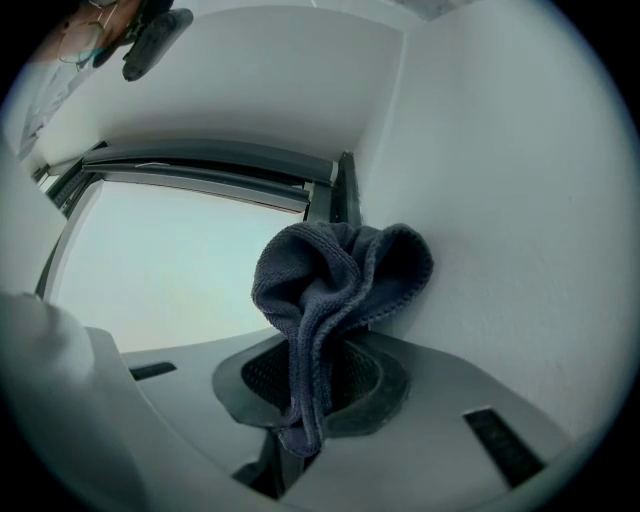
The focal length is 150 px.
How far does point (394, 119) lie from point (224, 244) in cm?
34.6

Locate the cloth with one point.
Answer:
(330, 291)

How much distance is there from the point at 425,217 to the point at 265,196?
288 mm

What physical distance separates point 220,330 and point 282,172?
294mm

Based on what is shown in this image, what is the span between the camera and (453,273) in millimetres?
61

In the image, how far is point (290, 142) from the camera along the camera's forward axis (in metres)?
0.29

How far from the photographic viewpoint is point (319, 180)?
0.25 metres

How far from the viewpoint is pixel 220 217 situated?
0.29 meters

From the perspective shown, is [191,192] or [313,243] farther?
[191,192]

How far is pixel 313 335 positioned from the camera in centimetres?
7.7

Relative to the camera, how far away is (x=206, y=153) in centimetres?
20.7

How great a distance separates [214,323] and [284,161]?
1.006ft

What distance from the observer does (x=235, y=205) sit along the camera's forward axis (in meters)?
0.31

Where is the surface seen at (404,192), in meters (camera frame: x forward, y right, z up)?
(0.113, 0.070, 0.051)

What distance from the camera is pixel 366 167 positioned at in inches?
8.18

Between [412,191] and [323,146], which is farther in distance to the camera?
[323,146]

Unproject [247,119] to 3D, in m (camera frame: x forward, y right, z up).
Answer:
(0.247, -0.160, 0.293)

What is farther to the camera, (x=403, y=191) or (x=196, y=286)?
(x=196, y=286)
